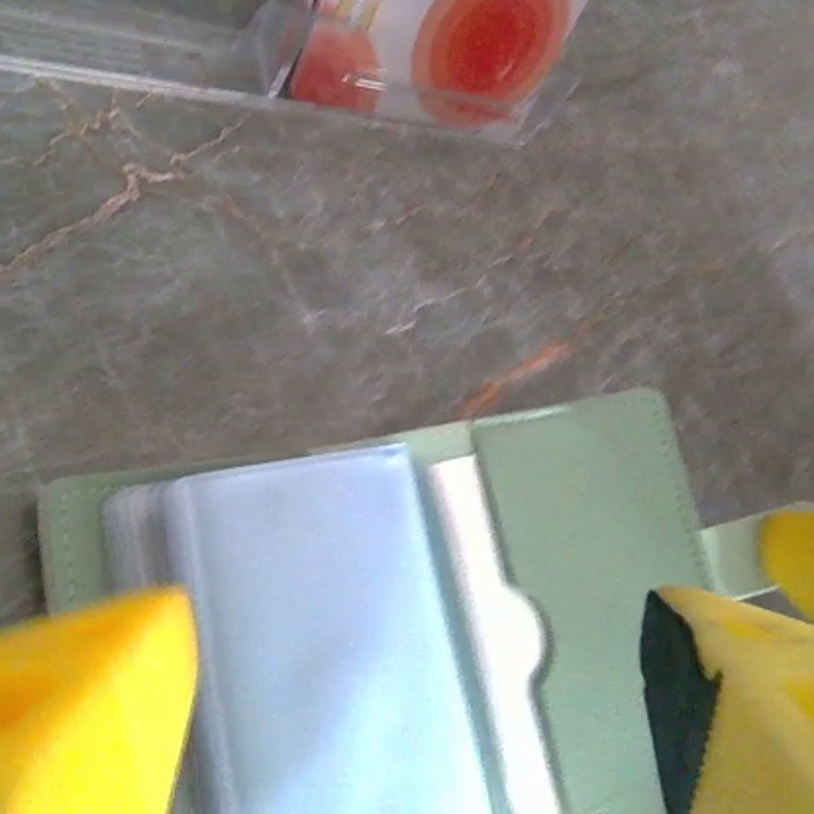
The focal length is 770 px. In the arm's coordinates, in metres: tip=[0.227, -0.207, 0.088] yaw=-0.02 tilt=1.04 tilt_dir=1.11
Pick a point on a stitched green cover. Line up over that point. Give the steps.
Stitched green cover: at (581, 530)
Where the gripper would land: (230, 657)
Offset right in the picture ≈ 0.099 m
Offset up in the picture ≈ 0.036 m
Picture right, in the arm's axes = (cos(yaw), sin(yaw)) = (cos(-0.02), sin(-0.02)) = (1.000, -0.020)
Picture up, in the arm's axes = (-sin(yaw), cos(yaw)) = (0.020, 1.000)
Move = offset right × picture right + offset up × picture up = 0.099 × (1.000, -0.020) + 0.036 × (0.020, 1.000) = (0.100, 0.034) m
Target = tip + move = (0.227, -0.207) + (0.100, 0.034) = (0.327, -0.173) m
Length of the move = √(0.100² + 0.034²) = 0.106 m
Lined up before the move (within 0.02 m)? 0.106 ≥ 0.02, so no
